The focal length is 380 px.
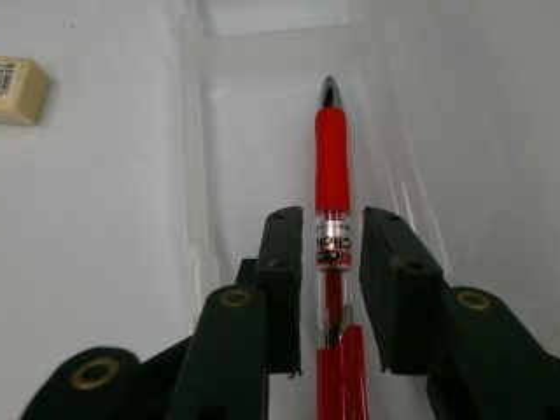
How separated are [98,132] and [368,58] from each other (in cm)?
10.8

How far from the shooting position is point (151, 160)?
14.0 cm

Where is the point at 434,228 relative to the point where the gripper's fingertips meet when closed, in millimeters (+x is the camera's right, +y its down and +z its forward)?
(40, -2, 16)

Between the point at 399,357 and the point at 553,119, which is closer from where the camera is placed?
the point at 399,357

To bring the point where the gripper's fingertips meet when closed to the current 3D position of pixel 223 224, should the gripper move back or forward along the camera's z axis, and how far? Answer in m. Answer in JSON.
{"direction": "forward", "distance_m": 0.020}

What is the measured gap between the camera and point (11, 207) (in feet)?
0.449

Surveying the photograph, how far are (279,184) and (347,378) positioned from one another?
0.218ft

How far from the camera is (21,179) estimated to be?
140 millimetres

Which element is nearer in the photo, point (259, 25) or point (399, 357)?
point (399, 357)

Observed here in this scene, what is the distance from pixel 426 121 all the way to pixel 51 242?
0.141 m

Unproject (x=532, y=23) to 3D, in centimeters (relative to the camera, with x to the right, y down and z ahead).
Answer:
(10.5, -7.7, 15.3)

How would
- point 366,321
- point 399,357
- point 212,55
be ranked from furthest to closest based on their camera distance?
point 212,55 > point 366,321 > point 399,357

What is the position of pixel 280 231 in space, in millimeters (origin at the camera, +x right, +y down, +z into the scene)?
(0, 5, 80)

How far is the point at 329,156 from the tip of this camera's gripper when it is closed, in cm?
2.9

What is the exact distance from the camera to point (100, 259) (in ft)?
0.425

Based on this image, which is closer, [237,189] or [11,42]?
[237,189]

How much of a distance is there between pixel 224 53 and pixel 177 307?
0.327 ft

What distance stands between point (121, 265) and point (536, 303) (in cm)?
13.7

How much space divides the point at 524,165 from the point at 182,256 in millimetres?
125

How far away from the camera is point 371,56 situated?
15.0 cm

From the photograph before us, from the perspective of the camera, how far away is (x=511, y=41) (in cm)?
15.1

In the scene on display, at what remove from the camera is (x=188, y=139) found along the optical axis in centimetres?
14.2

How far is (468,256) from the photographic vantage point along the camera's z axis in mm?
125

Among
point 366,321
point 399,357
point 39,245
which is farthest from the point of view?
point 39,245

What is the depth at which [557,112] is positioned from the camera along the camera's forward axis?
140 millimetres

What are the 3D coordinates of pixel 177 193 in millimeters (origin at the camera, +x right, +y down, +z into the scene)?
(-36, -6, 136)

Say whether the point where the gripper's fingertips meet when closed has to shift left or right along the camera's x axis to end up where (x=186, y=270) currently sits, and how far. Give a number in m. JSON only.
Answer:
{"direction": "left", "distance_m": 0.044}
